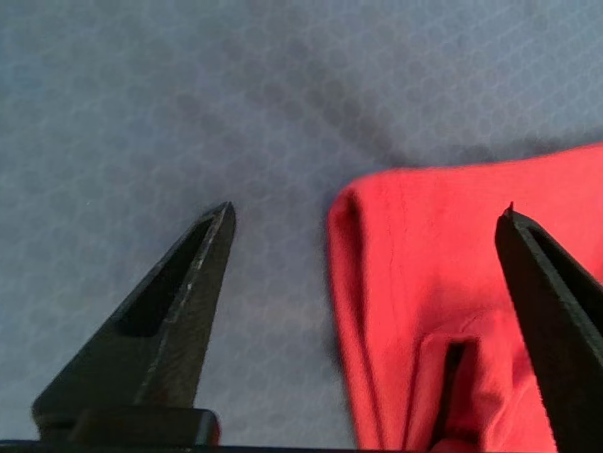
The depth of point 446,306 is 0.156 m.
The depth of point 78,139 is 0.118 m.
The depth of point 291,84 is 0.132 m.
The depth of point 333,223 is 0.141 m.
The depth of point 10,185 is 0.115 m.
The depth of point 310,214 is 0.139 m.
The distance from the camera to point 6,307 is 0.119 m.
